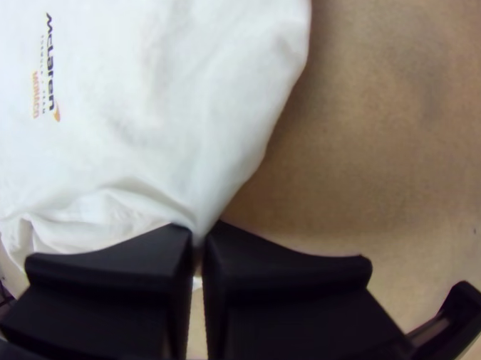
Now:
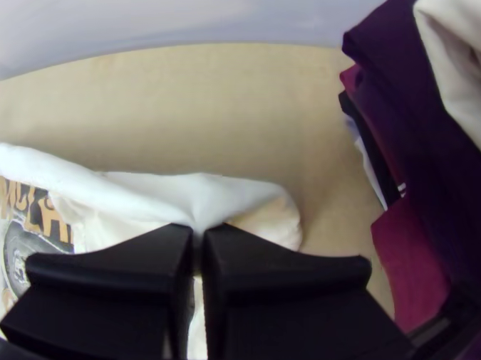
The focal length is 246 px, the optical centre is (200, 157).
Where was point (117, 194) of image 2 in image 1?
moved
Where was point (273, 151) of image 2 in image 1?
out of view
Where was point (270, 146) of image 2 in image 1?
out of view
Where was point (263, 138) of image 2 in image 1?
out of view
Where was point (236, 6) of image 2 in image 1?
out of view
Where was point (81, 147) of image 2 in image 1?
out of view
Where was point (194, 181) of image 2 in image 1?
moved
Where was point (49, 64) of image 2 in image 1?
out of view
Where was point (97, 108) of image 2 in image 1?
out of view
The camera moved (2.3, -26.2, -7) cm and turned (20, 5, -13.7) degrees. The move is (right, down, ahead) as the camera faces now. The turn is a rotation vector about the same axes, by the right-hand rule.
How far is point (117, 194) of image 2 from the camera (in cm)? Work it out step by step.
Match in image 1: it moved, so can't triangulate
Depth ≈ 12.1 cm
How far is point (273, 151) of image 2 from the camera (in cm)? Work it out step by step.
Match in image 1: out of view, so can't triangulate
Depth ≈ 20.7 cm
